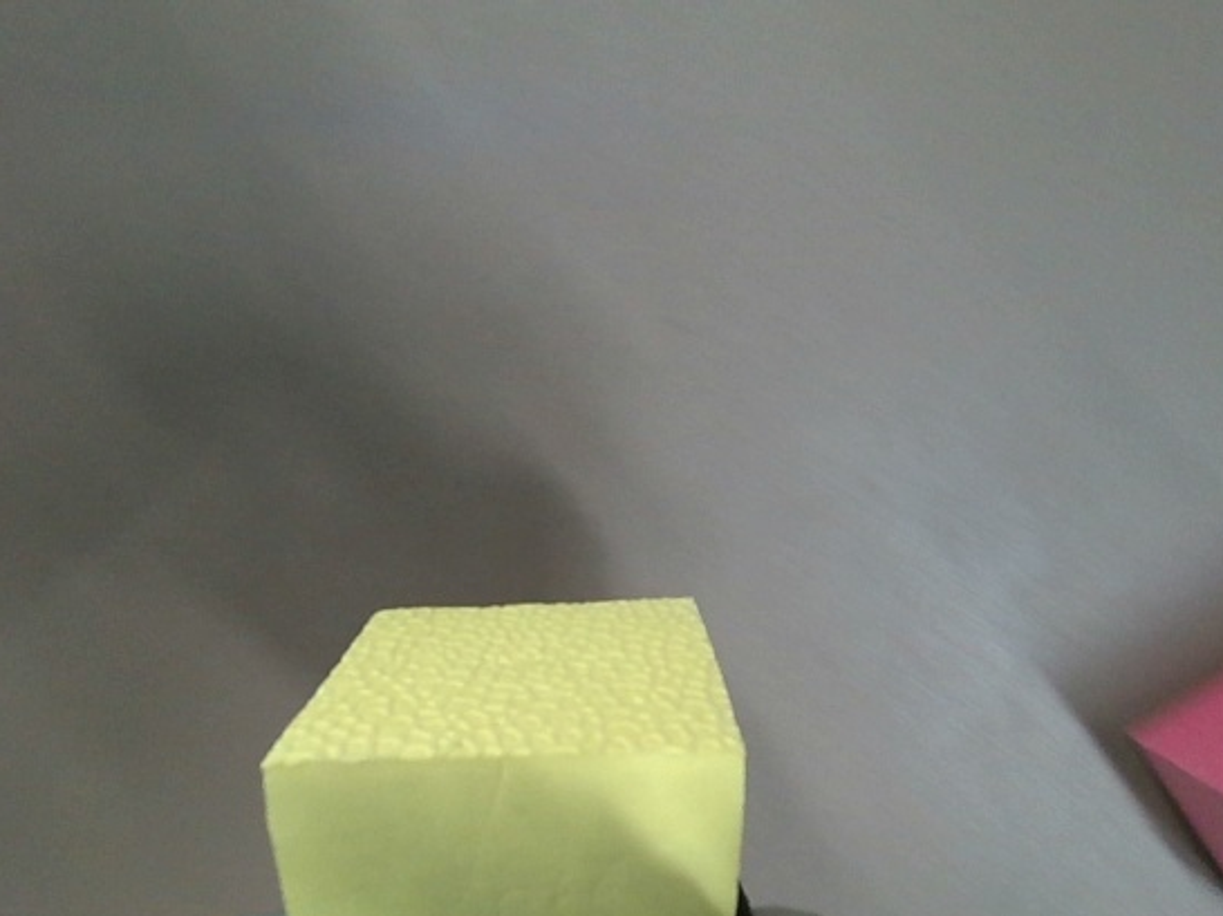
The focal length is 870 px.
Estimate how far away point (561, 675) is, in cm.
12.5
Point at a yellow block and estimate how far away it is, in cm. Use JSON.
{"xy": [507, 789], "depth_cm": 10.3}
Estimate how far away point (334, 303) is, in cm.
22.7
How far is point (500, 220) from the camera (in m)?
0.221
